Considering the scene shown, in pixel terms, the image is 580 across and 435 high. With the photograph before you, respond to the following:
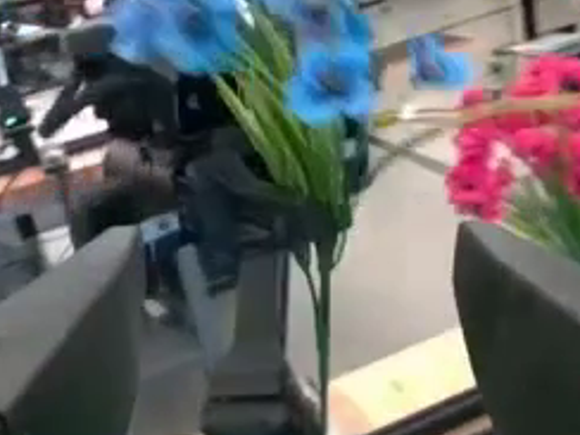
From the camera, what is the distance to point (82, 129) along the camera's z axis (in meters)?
1.90

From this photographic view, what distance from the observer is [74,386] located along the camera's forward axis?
77 mm

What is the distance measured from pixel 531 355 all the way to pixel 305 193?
0.35 meters

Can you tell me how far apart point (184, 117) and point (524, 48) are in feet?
13.36

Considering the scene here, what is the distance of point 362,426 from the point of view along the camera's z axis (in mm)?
782

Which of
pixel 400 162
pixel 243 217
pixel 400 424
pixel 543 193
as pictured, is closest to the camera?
pixel 243 217

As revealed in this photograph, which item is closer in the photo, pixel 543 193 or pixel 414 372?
pixel 543 193

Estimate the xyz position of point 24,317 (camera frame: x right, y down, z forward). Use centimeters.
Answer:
(-2.6, 1.0, 7.4)

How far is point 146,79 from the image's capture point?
0.47 meters

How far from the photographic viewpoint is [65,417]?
0.245 ft

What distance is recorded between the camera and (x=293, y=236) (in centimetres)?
44.1

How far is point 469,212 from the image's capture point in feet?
1.75

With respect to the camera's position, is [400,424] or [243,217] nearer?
[243,217]

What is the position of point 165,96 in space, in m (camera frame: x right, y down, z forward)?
(-0.078, -0.075, 0.467)

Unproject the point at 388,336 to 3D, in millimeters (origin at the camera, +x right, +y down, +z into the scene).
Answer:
(289, 352, 2423)

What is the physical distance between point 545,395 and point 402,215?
3107 mm

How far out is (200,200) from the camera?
17.54 inches

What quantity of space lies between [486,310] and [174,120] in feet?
1.28

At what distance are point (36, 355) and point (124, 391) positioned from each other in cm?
3.3

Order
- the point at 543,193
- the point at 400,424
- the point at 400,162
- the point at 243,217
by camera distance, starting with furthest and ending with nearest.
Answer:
1. the point at 400,162
2. the point at 400,424
3. the point at 543,193
4. the point at 243,217

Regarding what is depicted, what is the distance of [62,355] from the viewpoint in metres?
0.07

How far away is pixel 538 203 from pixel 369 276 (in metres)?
2.20
